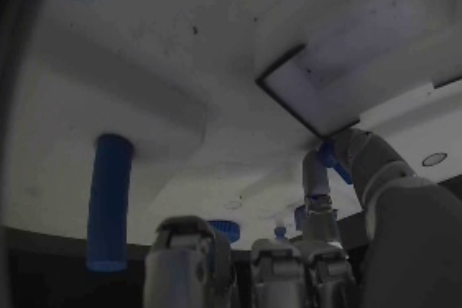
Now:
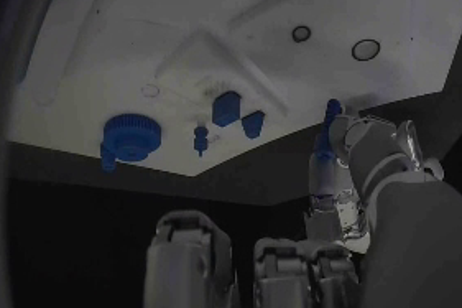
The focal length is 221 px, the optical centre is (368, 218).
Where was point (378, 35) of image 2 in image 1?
[447, 148]
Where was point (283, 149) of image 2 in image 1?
[347, 224]
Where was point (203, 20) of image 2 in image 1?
[289, 159]
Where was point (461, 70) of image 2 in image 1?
out of view
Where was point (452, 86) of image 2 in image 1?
out of view
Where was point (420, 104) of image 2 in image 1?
out of view
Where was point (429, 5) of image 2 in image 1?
out of view
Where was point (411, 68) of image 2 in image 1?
out of view
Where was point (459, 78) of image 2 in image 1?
out of view
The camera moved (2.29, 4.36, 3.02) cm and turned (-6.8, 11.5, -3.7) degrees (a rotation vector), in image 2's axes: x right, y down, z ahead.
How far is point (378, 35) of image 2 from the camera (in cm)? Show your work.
Match in image 1: (447, 148)
Lens distortion: too large to triangulate
Estimated depth ≈ 13.6 cm
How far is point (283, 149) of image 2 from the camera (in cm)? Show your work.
Match in image 1: (347, 224)
Lens distortion: too large to triangulate
Estimated depth ≈ 30.1 cm
